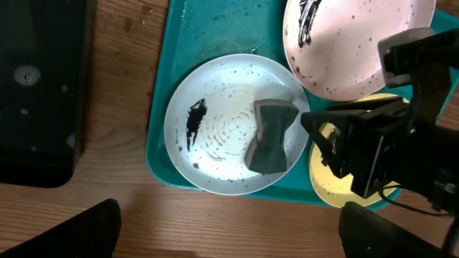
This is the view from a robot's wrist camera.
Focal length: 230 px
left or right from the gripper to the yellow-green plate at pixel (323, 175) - right
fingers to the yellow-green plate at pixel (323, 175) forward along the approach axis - 22.3 centimetres
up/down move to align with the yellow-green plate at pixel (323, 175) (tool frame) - down: 15.2 centimetres
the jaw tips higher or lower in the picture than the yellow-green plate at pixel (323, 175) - lower
